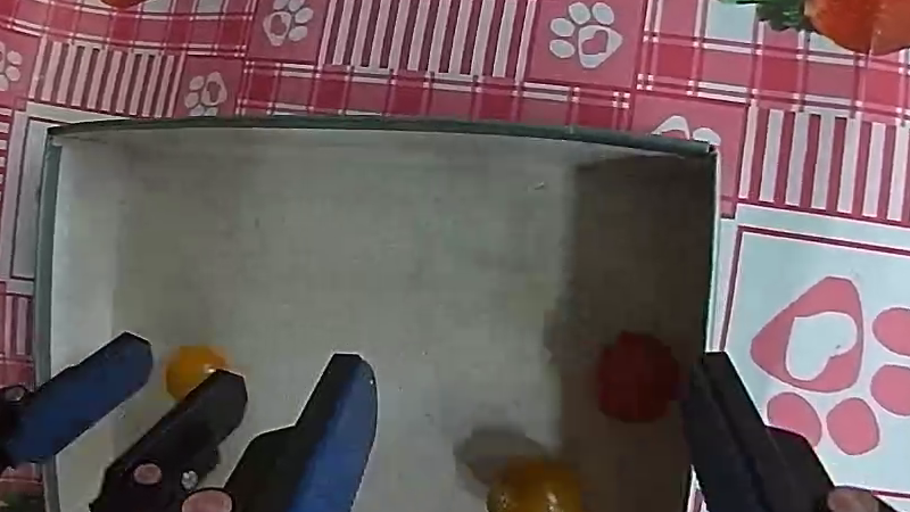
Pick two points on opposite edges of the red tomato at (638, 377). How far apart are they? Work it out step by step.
True size ≈ 2.2 cm
Edge pixels: (632, 423), (645, 333)
Size in pixels = √((645 - 632)² + (423 - 333)²) = 91 px
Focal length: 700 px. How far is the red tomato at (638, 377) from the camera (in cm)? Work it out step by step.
Distance from the camera = focal length × true size / size in pixels = 700 × 2.2 / 91 = 16.9 cm
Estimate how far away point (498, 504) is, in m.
0.16
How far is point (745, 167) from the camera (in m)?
0.17
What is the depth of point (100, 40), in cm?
22.9
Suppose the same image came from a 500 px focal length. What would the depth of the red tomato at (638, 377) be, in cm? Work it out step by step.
Distance from the camera = focal length × true size / size in pixels = 500 × 2.2 / 91 = 12.1 cm
